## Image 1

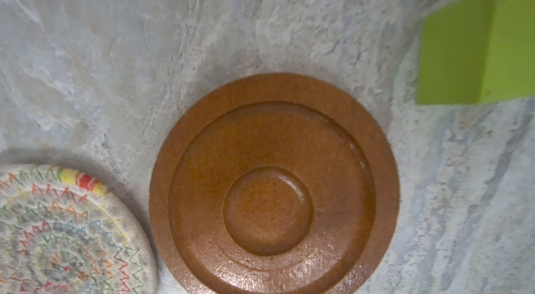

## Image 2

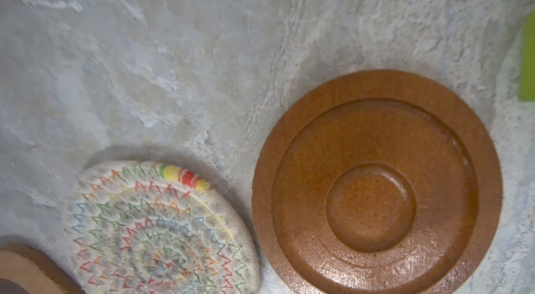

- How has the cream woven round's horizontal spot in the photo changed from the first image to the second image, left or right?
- right
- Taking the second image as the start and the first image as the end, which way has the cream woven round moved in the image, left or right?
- left
